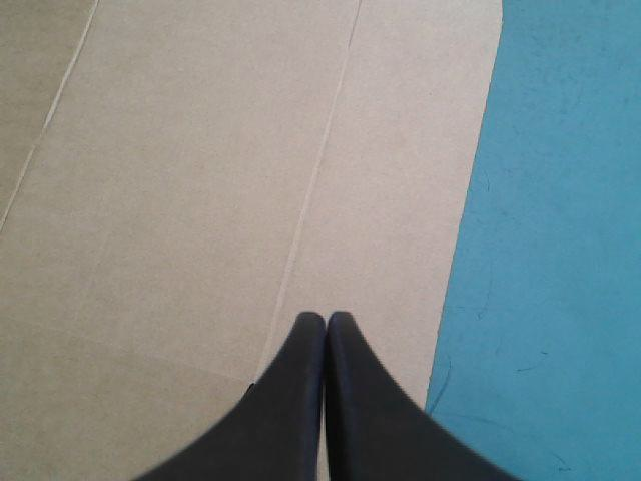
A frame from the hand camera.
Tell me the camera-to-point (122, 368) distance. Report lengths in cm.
30.3

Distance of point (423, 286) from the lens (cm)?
31.0

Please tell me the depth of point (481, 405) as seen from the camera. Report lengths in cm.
29.5

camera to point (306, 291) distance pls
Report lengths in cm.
31.1

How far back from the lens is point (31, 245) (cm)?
32.1

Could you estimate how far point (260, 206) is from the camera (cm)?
32.4

